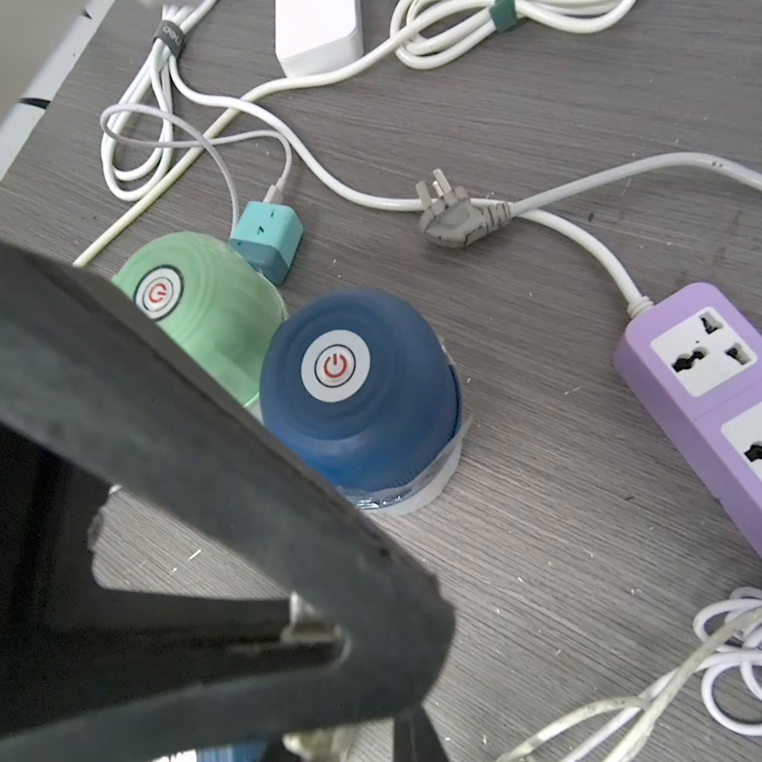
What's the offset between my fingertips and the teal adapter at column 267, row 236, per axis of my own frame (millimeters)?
left by 69 / up by 51 / forward by 302

